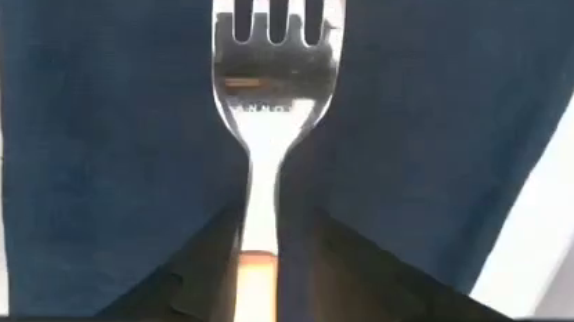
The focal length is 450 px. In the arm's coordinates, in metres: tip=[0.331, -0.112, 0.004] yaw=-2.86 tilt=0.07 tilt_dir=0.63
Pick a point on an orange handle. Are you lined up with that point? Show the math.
Orange handle: at (256, 277)
Where the gripper would land: (271, 223)
Error right in the picture ≈ -0.003 m
Error up in the picture ≈ -0.013 m
Picture right, in the arm's axes = (cos(yaw), sin(yaw)) = (cos(-2.86), sin(-2.86)) = (-0.961, -0.278)
Picture up, in the arm's axes = (-sin(yaw), cos(yaw)) = (0.278, -0.961)
Move = error right × picture right + error up × picture up = -0.003 × (-0.961, -0.278) + (-0.013) × (0.278, -0.961) = (-0.001, 0.013) m
Target = tip + move = (0.331, -0.112) + (-0.001, 0.013) = (0.330, -0.099) m
Length of the move = √((-0.001)² + 0.013²) = 0.013 m
Lined up (within 0.02 m)? 0.013 < 0.02, so yes
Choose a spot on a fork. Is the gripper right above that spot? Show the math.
Fork: at (277, 65)
Where the gripper would land: (271, 223)
Error right in the picture ≈ 0.000 m
Error up in the picture ≈ 0.039 m
Picture right, in the arm's axes = (cos(yaw), sin(yaw)) = (cos(-2.86), sin(-2.86)) = (-0.961, -0.278)
Picture up, in the arm's axes = (-sin(yaw), cos(yaw)) = (0.278, -0.961)
Move = error right × picture right + error up × picture up = 0.000 × (-0.961, -0.278) + 0.039 × (0.278, -0.961) = (0.011, -0.037) m
Target = tip + move = (0.331, -0.112) + (0.011, -0.037) = (0.342, -0.149) m
Length of the move = √(0.011² + (-0.037)²) = 0.039 m
Lined up (within 0.02 m)? 0.039 ≥ 0.02, so no
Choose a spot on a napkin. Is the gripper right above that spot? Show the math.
Napkin: at (103, 104)
Where the gripper would land: (271, 223)
Error right in the picture ≈ -0.040 m
Error up in the picture ≈ 0.028 m
Picture right, in the arm's axes = (cos(yaw), sin(yaw)) = (cos(-2.86), sin(-2.86)) = (-0.961, -0.278)
Picture up, in the arm's axes = (-sin(yaw), cos(yaw)) = (0.278, -0.961)
Move = error right × picture right + error up × picture up = -0.040 × (-0.961, -0.278) + 0.028 × (0.278, -0.961) = (0.046, -0.016) m
Target = tip + move = (0.331, -0.112) + (0.046, -0.016) = (0.377, -0.128) m
Length of the move = √(0.046² + (-0.016)²) = 0.049 m
Lined up (within 0.02 m)? 0.049 ≥ 0.02, so no
